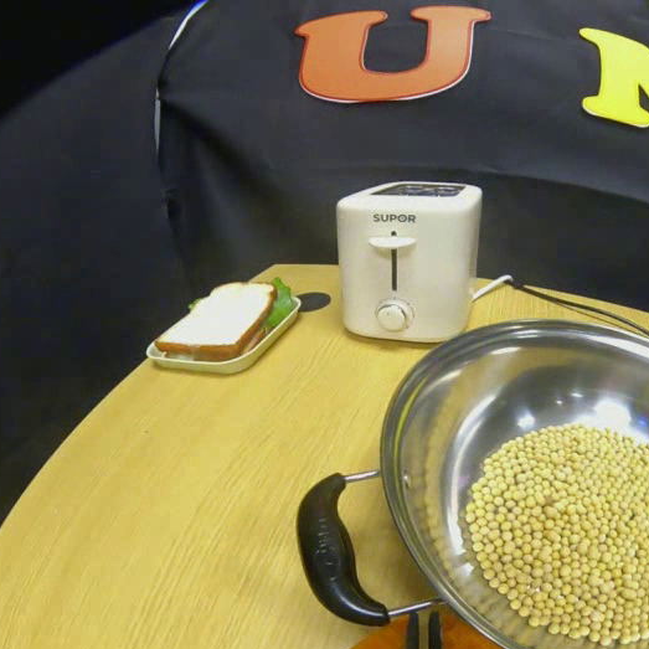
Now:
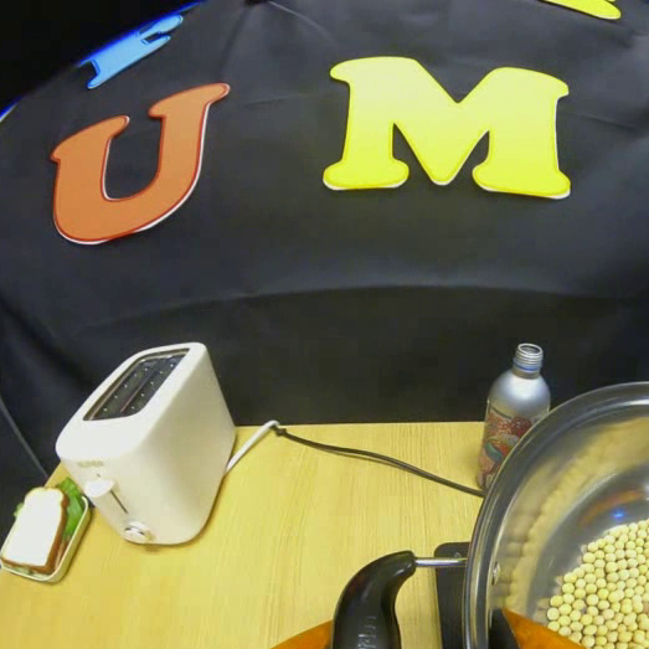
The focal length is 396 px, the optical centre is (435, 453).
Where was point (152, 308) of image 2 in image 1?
[392, 163]
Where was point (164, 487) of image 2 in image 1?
[456, 272]
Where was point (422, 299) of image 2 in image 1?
out of view
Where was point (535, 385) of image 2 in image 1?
out of view
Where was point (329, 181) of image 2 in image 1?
[587, 107]
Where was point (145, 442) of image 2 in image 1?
[462, 216]
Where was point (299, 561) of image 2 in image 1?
hidden
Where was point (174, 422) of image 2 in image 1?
[470, 223]
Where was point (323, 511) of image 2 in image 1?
hidden
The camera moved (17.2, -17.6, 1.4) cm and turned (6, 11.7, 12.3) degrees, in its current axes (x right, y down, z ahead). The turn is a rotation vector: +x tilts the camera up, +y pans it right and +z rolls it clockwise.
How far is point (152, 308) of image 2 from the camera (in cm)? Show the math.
Same point in image 1: (392, 163)
Lens distortion: too large to triangulate
Depth by eye ~ 44.9 cm
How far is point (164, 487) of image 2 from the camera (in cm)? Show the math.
Same point in image 1: (456, 272)
Lens distortion: too large to triangulate
Depth by eye ~ 30.8 cm
